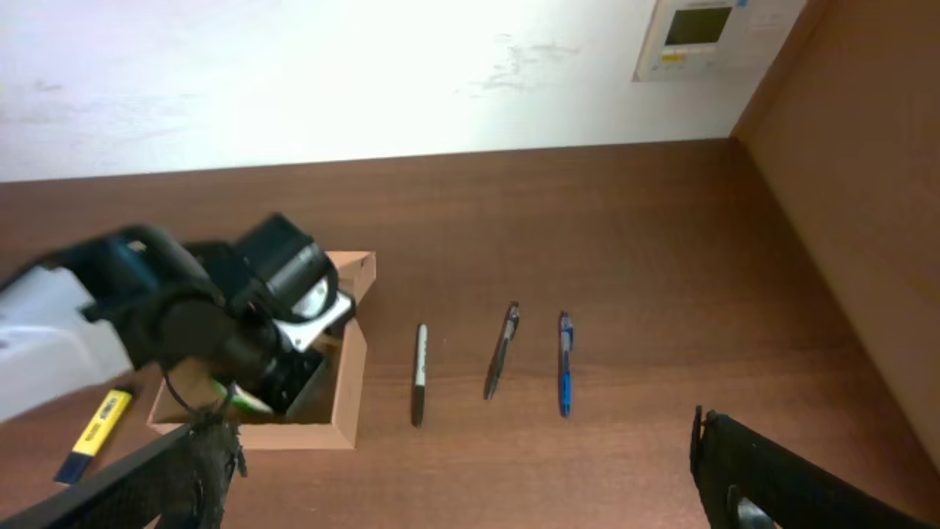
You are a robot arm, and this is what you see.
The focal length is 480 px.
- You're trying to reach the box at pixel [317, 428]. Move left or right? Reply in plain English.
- I'd say left.
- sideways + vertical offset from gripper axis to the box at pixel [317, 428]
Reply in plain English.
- Go 0.152 metres to the left and 0.280 metres down.
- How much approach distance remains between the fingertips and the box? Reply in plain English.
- I'd say 0.296 metres.
